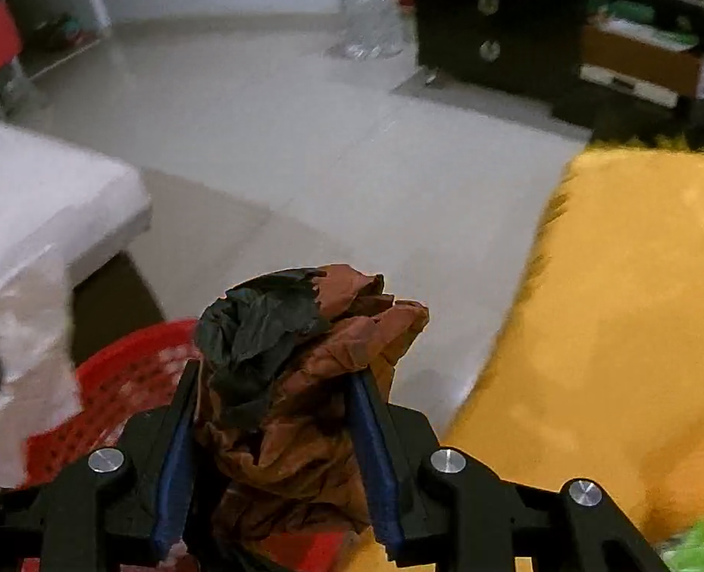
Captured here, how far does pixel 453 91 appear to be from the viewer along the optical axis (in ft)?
4.327

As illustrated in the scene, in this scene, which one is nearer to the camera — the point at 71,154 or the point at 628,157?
the point at 628,157

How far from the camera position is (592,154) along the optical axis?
1.267ft

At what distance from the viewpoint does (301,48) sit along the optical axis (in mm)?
1739

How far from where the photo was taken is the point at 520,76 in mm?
1141

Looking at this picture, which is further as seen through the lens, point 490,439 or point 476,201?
point 476,201

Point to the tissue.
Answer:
(25, 339)

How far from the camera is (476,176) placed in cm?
101.3

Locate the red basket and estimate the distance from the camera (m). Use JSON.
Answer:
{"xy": [123, 376], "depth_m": 0.280}

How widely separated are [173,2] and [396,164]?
84.96 inches

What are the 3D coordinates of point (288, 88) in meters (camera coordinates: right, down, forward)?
(-0.201, -0.666, 1.469)

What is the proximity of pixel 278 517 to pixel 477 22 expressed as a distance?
4.249ft

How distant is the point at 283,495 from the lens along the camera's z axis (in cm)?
10.0

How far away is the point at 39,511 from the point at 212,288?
2.731 ft

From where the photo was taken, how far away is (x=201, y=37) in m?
2.119

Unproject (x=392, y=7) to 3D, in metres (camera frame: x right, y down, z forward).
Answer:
(0.180, -1.003, 1.485)

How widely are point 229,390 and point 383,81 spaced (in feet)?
4.882

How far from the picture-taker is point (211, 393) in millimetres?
100

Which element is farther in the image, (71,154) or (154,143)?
(154,143)
